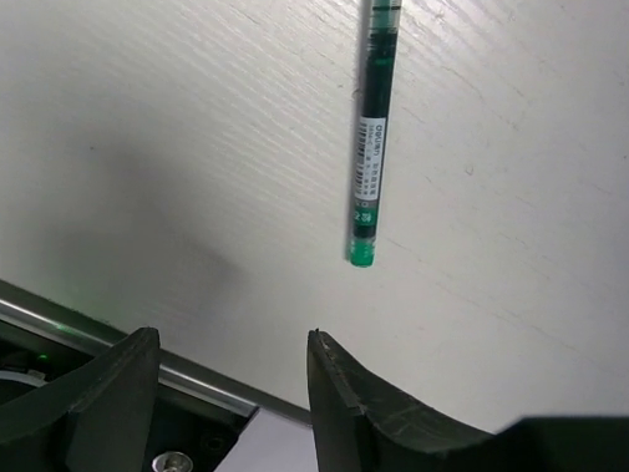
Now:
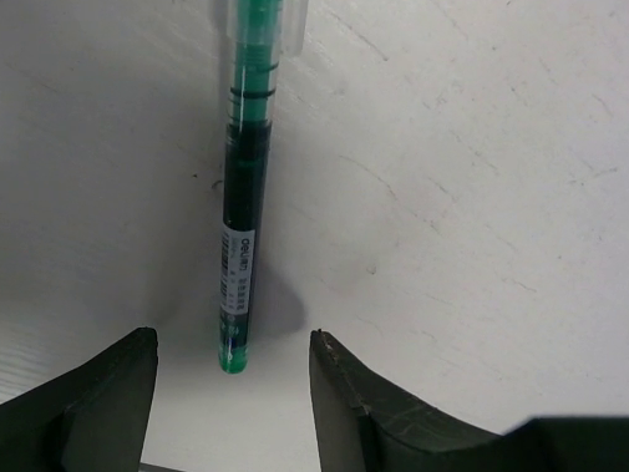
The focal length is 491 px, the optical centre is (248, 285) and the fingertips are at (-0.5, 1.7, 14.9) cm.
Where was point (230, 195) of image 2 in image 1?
[369, 89]
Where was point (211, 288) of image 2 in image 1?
[347, 185]
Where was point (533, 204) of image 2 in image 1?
[593, 105]
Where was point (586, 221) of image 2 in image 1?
out of view
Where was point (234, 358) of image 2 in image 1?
[364, 250]
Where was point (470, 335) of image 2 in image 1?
[556, 242]
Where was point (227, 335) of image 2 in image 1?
[359, 225]
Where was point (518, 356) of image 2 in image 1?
[604, 269]
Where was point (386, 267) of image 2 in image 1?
[481, 167]
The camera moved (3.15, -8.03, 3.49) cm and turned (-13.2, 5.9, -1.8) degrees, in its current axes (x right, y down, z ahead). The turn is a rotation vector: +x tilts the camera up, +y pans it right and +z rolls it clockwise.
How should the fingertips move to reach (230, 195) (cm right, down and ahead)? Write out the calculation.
In image 1: (369, 89)
Lens distortion: small
Corrected for the turn = (369, 89) rotated by (13.2, -5.9, 1.8) degrees = (337, -48)
Shift in y = -48 − 195 = -243 px
Pixels from centre = -48 − 285 = -333 px
Depth = (focal length × move down − pixels from centre × move ahead) ÷ shift = (491 × (-8.03) − (-333) × 3.49) ÷ (-243) = (-3942.73 − (-1162.17)) ÷ (-243) = -2780.56 ÷ (-243) = 11.4 cm
Right of the camera = (x − centre x) × depth ÷ focal length = (230 − 248) × 11.4 ÷ 491 = -0.4 cm
Down from the camera = (y − centre y) × depth ÷ focal length = (195 − 285) × 11.4 ÷ 491 = -2.1 cm
Offset = (right, down, depth) − fingertips = (-0.4, -2.1, 11.4) − (-0.5, 1.7, 14.9) = (0.1, -3.8, -3.5) cm
If I closed now, would that point be between the fingertips? no
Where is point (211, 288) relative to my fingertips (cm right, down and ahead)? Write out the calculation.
In image 1: (347, 185)
Lens distortion: small
Corrected for the turn = (347, 185) rotated by (13.2, -5.9, 1.8) degrees = (306, 64)
Shift in y = 64 − 288 = -224 px
Pixels from centre = 64 − 285 = -221 px
Depth = (focal length × move down − pixels from centre × move ahead) ÷ shift = (491 × (-8.03) − (-221) × 3.49) ÷ (-224) = (-3942.73 − (-771.29)) ÷ (-224) = -3171.44 ÷ (-224) = 14.2 cm
Right of the camera = (x − centre x) × depth ÷ focal length = (211 − 248) × 14.2 ÷ 491 = -1.1 cm
Down from the camera = (y − centre y) × depth ÷ focal length = (288 − 285) × 14.2 ÷ 491 = 0.1 cm
Offset = (right, down, depth) − fingertips = (-1.1, 0.1, 14.2) − (-0.5, 1.7, 14.9) = (-0.6, -1.6, -0.7) cm
If I closed now, would that point be between the fingertips? maybe
